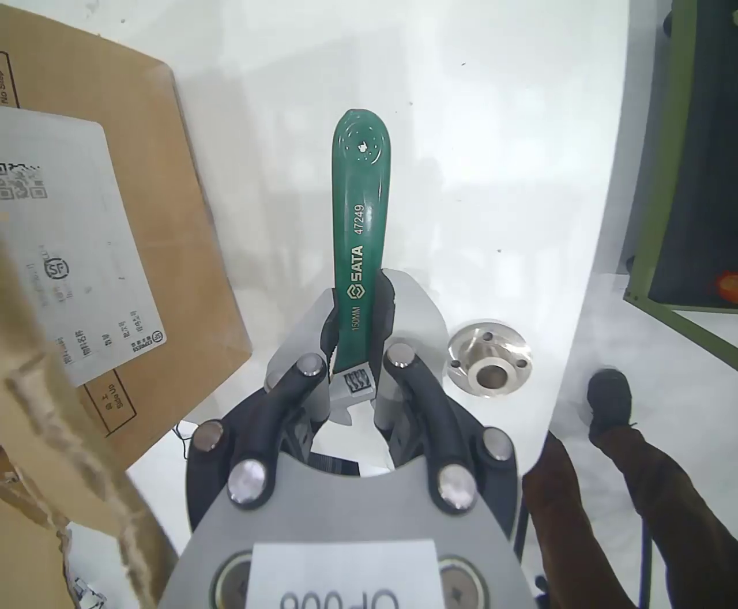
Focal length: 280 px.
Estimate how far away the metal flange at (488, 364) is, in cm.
18.1
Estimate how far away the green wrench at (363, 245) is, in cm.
11.2
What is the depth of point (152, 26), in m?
0.174
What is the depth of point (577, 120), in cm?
13.4
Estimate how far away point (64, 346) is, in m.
0.120
